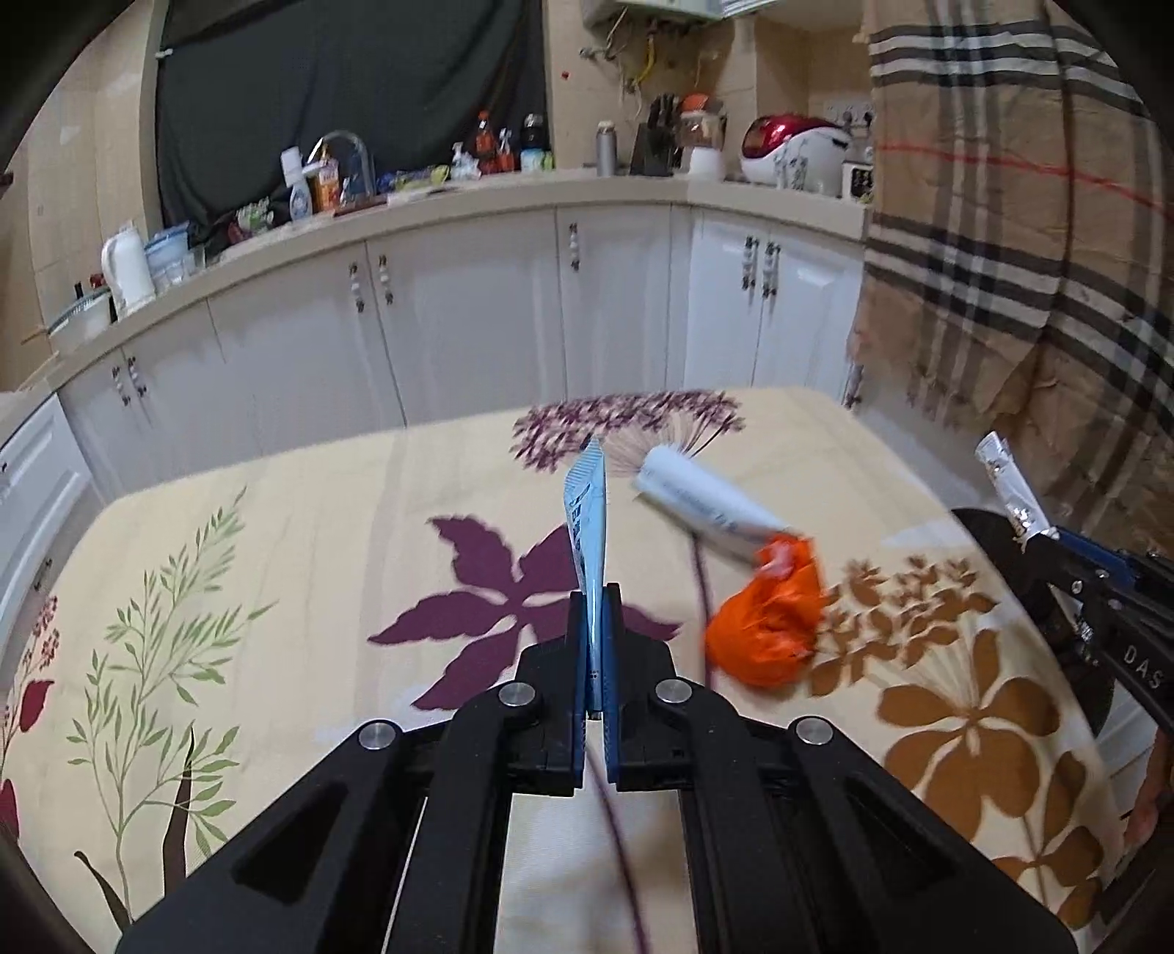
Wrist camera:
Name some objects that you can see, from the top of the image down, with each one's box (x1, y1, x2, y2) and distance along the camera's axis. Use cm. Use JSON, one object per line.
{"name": "blender", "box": [677, 93, 727, 181], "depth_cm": 94.9}
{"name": "red and white rice cooker", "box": [741, 114, 851, 197], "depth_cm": 70.8}
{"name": "grey thermos bottle", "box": [596, 120, 618, 178], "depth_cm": 119.1}
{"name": "black knife block", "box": [630, 123, 676, 177], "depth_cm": 110.8}
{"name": "light blue tube", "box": [634, 445, 787, 560], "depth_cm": 21.2}
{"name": "orange plastic bag", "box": [705, 534, 824, 688], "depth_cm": 14.9}

